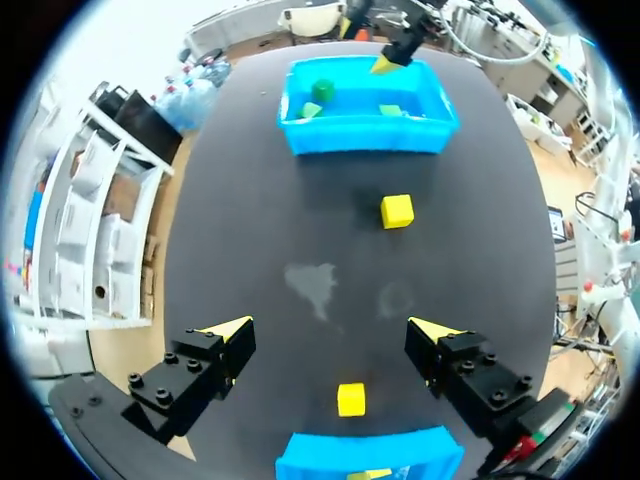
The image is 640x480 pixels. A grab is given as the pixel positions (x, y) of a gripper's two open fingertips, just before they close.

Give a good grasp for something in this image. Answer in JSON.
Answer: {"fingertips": [[329, 396], [372, 395]]}

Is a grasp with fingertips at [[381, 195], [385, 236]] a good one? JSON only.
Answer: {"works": true}

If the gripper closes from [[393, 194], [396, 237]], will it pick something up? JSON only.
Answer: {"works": true}

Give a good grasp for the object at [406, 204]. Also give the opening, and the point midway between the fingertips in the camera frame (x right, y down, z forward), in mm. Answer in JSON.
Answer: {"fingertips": [[373, 216], [414, 214]], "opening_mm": 53, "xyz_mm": [80, -35, 247]}

